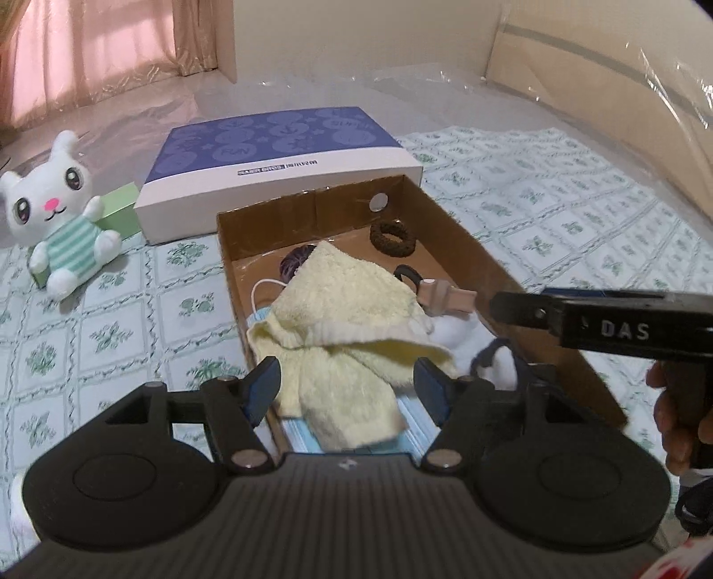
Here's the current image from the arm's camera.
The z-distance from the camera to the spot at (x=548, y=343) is 22.7cm.
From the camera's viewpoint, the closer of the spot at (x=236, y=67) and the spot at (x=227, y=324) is the spot at (x=227, y=324).
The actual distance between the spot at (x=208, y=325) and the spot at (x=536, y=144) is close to 81.2cm.
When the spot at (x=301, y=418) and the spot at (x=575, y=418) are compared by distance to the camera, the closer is the spot at (x=575, y=418).
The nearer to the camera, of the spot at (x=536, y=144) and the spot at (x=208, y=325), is the spot at (x=208, y=325).
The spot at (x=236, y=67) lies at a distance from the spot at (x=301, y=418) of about 116.3cm.
